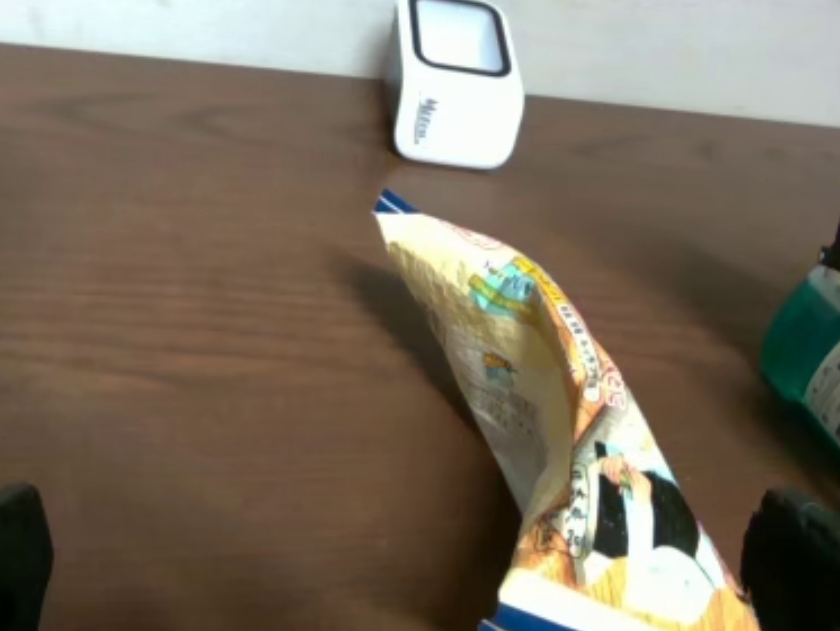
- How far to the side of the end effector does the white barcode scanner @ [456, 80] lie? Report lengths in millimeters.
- 42 mm right
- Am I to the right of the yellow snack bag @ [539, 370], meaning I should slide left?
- no
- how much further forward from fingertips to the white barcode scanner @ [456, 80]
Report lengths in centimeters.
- 42.6 cm
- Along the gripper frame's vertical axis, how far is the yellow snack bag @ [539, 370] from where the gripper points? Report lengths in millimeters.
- 78 mm down
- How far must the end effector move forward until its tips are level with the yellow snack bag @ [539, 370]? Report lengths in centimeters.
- 15.3 cm
